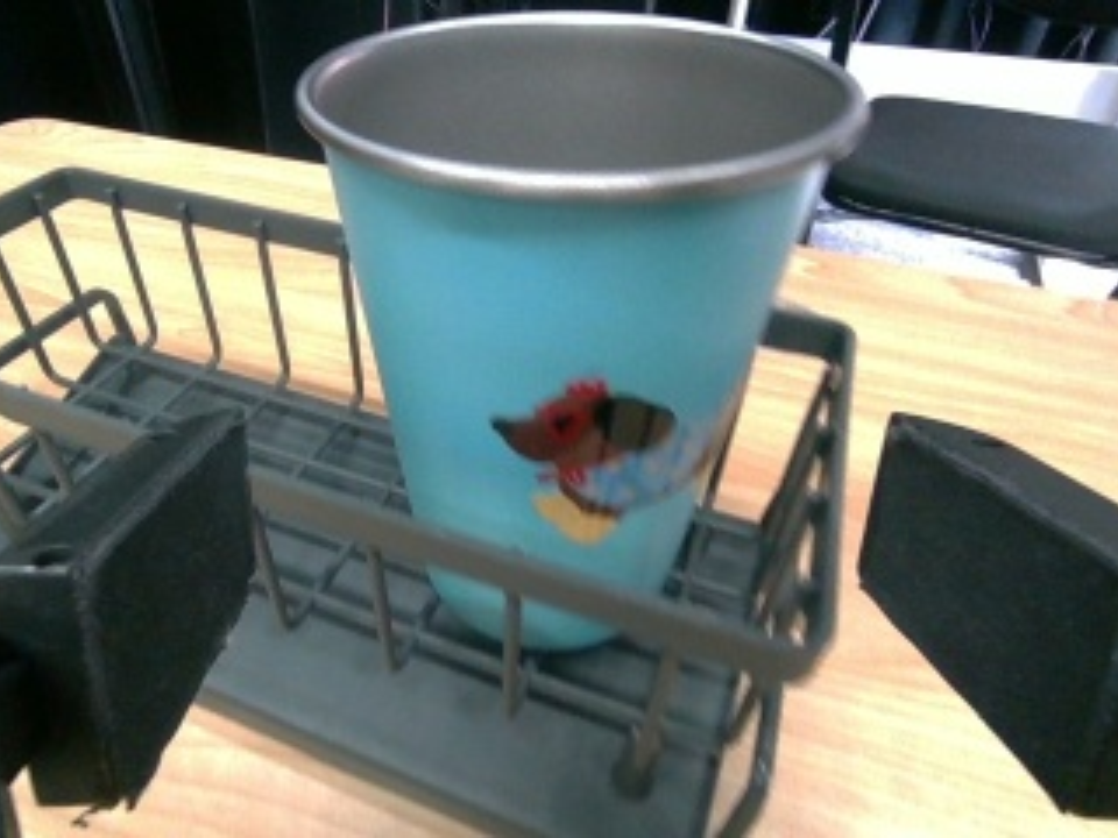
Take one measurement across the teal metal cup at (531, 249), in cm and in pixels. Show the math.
Real size ≈ 7.0 cm
Opposite edges: (330, 162), (753, 345)
Size in pixels = √((753 − 330)² + (345 − 162)²) = 461 px
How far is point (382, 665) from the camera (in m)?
0.19
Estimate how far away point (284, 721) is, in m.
0.19
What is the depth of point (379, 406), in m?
0.30
